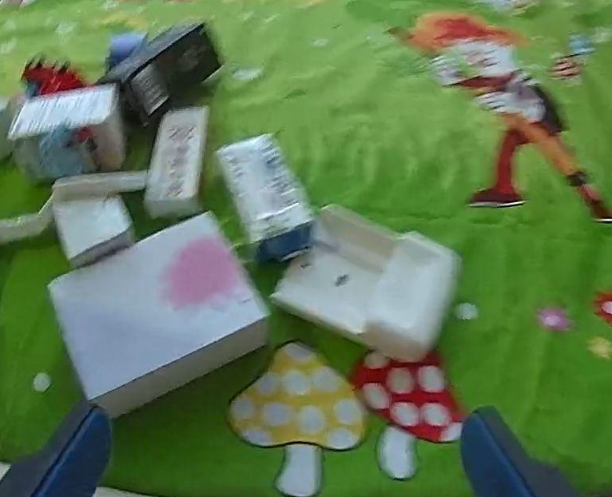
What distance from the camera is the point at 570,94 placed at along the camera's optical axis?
0.382 meters

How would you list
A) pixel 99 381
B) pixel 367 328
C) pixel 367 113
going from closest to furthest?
1. pixel 99 381
2. pixel 367 328
3. pixel 367 113

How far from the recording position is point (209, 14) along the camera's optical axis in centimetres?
41.3

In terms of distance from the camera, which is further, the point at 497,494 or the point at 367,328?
the point at 367,328

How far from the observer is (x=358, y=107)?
34.4 centimetres

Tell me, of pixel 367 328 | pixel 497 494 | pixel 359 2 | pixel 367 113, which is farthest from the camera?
pixel 359 2

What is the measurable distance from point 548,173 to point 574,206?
31 millimetres

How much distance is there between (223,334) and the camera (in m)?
0.206

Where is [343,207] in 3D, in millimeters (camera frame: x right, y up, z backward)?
(22, 25, -291)

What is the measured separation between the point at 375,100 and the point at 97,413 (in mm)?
305

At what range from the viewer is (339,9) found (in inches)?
16.80

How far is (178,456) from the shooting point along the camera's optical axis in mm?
207

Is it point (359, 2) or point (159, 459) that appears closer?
point (159, 459)

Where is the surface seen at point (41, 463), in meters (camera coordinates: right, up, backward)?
(-0.053, -0.042, -0.081)

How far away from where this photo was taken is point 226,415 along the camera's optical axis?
0.220 m

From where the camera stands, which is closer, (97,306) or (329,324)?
(97,306)

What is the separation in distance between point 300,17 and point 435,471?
381mm

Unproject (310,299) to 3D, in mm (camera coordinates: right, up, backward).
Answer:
(2, -26, -252)

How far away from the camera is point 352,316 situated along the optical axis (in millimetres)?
246

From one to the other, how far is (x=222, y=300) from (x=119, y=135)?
14.2cm

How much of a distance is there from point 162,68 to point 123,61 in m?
0.040

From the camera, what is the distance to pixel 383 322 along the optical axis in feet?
0.738

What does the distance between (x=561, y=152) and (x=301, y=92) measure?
203 mm
